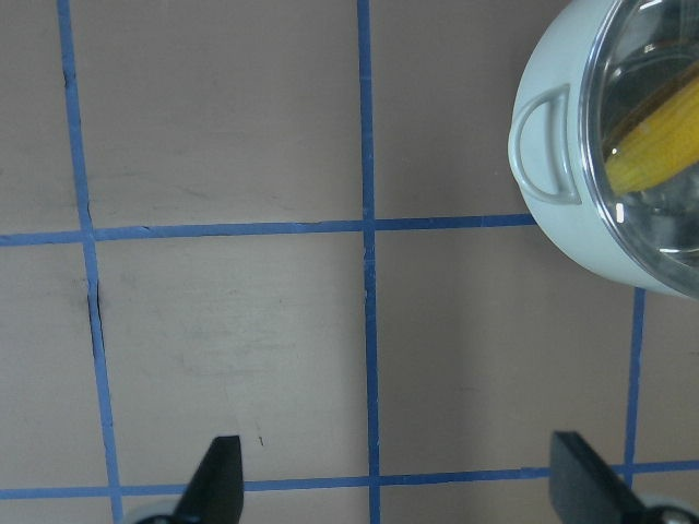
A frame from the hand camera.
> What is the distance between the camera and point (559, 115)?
12.2 in
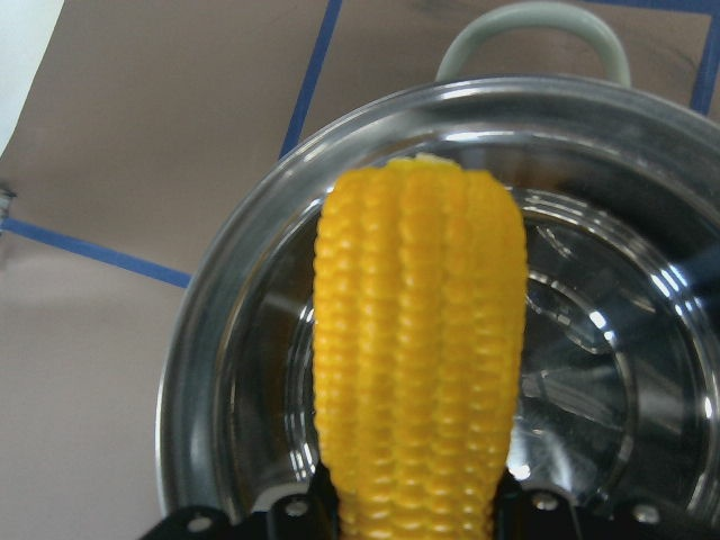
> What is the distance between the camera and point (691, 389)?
8.8 in
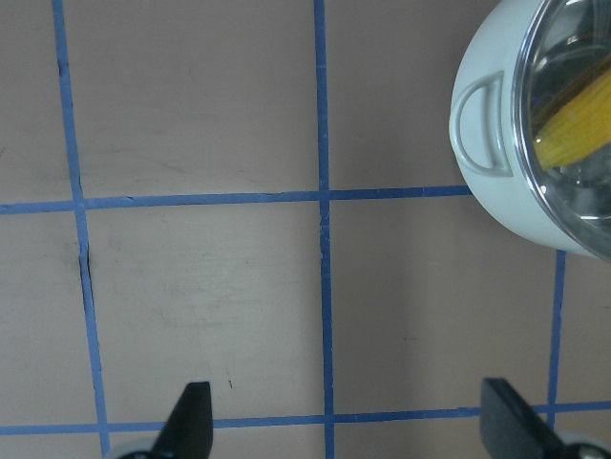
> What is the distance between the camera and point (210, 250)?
17.3 in
